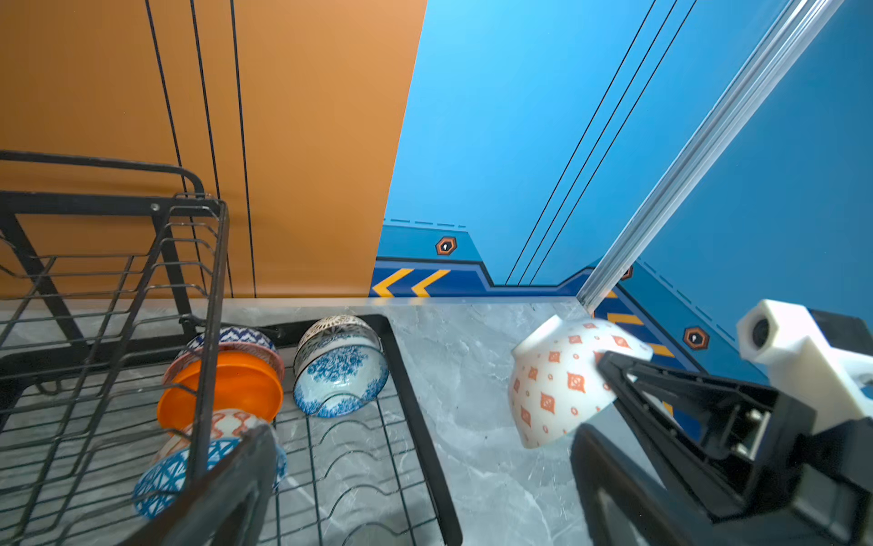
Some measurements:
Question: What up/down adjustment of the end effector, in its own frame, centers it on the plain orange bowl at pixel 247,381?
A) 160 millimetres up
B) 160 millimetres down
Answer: B) 160 millimetres down

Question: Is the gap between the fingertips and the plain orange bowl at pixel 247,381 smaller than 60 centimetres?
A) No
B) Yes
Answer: B) Yes

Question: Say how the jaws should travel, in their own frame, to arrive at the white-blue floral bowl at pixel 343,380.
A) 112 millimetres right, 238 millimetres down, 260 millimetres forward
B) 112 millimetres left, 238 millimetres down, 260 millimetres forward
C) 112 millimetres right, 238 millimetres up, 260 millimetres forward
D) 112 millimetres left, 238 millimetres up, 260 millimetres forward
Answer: B) 112 millimetres left, 238 millimetres down, 260 millimetres forward

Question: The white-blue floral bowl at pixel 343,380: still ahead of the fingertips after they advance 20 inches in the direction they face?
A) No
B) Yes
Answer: A) No

